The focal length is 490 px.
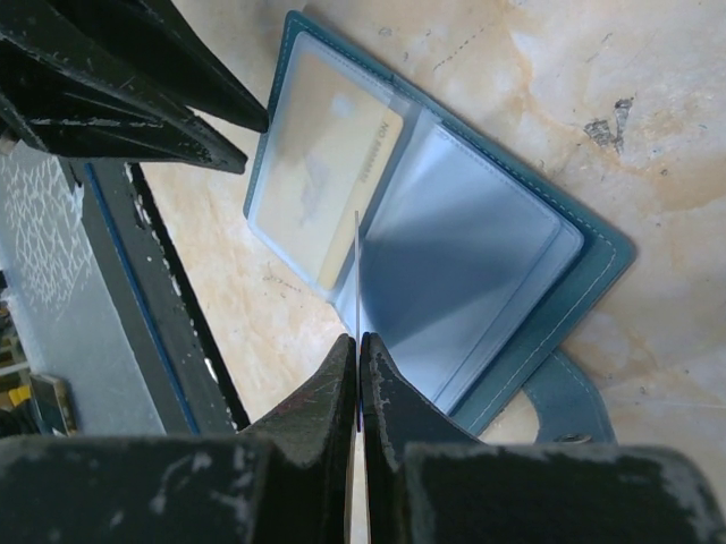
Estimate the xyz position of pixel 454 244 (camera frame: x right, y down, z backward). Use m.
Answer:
(0.031, -0.009, -0.165)

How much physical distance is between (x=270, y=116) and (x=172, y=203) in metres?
0.137

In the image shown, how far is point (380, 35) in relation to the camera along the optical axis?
0.587 ft

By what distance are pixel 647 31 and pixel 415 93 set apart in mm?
72

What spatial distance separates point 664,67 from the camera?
121 mm

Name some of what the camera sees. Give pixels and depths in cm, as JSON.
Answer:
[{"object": "open card holder", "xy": [573, 283], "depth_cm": 14.3}]

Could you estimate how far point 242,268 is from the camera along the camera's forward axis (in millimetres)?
281

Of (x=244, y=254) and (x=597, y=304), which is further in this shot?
(x=244, y=254)

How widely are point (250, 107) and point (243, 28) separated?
5.1 centimetres

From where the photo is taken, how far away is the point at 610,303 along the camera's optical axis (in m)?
0.142

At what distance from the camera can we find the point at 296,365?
26.5cm

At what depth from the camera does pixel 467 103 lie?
0.526 feet

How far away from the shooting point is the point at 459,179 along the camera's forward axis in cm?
15.8

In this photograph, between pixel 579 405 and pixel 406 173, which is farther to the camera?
pixel 406 173

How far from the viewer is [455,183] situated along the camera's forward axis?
16.0cm

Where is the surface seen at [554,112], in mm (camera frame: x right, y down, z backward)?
(56, -46, -142)

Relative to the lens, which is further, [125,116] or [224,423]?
[224,423]
